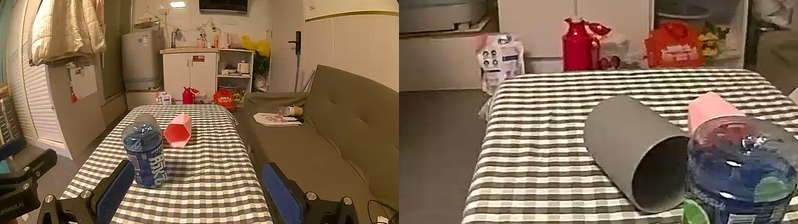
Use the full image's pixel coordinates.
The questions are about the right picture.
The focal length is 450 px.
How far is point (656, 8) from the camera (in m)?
2.081
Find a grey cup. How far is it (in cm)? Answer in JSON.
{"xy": [637, 152], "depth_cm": 33.4}
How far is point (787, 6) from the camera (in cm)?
212.5
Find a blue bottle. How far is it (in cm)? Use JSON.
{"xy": [734, 211], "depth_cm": 22.7}
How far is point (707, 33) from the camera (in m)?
2.113
